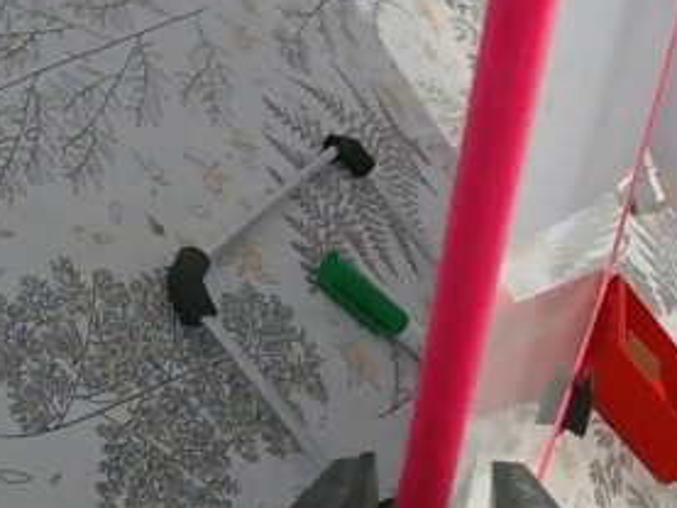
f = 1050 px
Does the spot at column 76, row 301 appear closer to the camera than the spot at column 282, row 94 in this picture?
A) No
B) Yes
B

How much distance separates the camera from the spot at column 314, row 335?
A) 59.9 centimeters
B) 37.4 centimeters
B

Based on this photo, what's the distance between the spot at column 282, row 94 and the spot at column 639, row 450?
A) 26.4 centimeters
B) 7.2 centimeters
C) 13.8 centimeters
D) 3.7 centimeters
A

